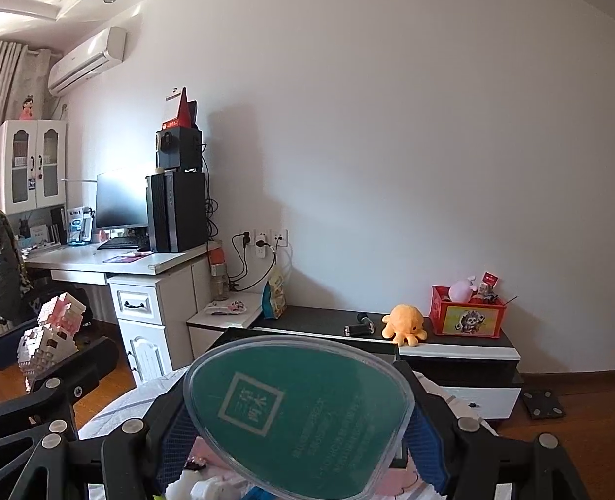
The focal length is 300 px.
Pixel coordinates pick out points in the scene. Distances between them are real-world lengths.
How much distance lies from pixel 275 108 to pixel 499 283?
55.82 inches

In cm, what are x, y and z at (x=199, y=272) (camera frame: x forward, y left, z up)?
(137.8, 51.3, -10.1)

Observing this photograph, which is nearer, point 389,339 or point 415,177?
point 389,339

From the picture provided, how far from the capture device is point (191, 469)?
23.9 cm

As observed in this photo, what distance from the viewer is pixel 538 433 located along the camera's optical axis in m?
0.933

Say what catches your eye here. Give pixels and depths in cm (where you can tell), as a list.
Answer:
- clear lid (298, 418)
- low cabinet (451, 344): 111.3 cm
- red crate (465, 317): 117.1 cm

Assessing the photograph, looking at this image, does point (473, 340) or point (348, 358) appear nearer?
point (348, 358)

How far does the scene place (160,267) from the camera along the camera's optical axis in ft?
3.632

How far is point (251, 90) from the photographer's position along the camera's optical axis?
141.7cm

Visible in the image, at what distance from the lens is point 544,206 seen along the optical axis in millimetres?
1186

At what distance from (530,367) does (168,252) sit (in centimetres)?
204.5

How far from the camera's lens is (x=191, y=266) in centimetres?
132.4

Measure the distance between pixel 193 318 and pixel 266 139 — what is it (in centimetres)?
93.3

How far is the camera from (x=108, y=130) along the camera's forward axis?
5.409ft

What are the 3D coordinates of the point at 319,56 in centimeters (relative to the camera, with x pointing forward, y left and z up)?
(131.7, -6.8, 98.9)

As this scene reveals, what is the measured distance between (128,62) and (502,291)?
2685 mm

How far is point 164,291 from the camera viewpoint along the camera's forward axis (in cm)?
112.9

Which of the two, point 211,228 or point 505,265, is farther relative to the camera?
point 211,228
